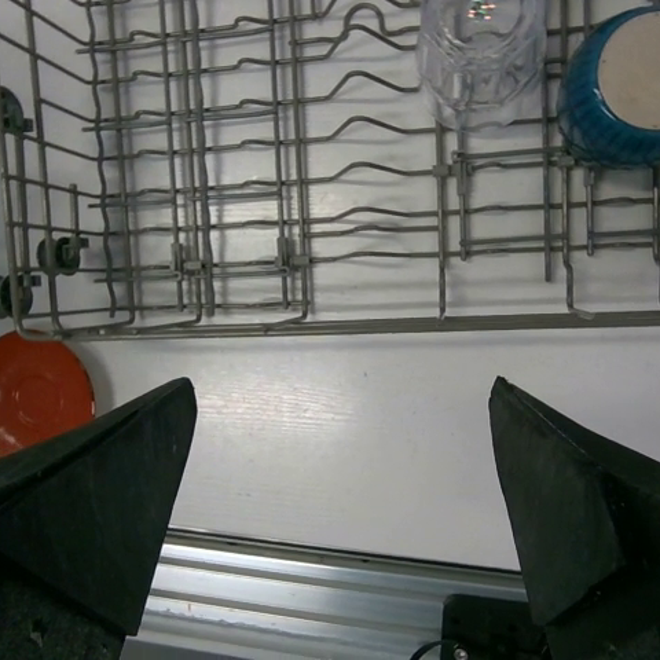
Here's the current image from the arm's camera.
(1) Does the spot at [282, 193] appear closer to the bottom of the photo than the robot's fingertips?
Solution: No.
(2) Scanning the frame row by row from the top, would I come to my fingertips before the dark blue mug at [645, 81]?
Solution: No.
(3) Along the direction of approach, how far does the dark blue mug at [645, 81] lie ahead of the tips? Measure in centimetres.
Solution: It's 20.1 cm.
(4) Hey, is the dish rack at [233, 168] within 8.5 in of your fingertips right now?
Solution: no
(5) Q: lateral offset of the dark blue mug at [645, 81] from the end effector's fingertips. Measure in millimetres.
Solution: I'd say 156 mm to the right.
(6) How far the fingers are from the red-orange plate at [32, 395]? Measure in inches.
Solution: Around 15.7 in to the red-orange plate at [32, 395].
